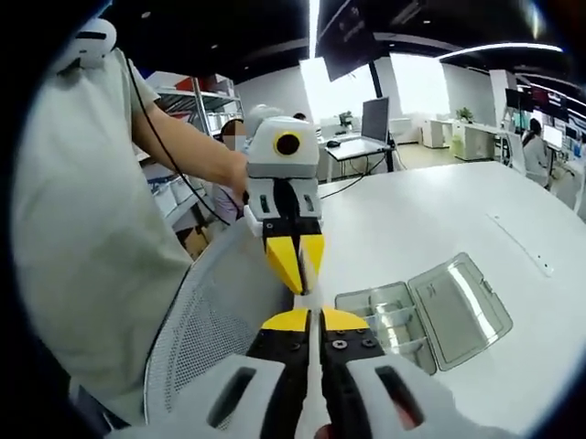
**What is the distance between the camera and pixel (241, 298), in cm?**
From where the picture was taken, pixel (241, 298) is about 29.4 centimeters away.

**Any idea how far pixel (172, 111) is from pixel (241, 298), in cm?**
As the crow flies, pixel (172, 111) to pixel (241, 298) is 249.4 centimeters.

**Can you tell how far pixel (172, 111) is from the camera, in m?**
Pixel (172, 111) sits 1.611 meters from the camera.

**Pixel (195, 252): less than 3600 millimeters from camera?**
Yes.

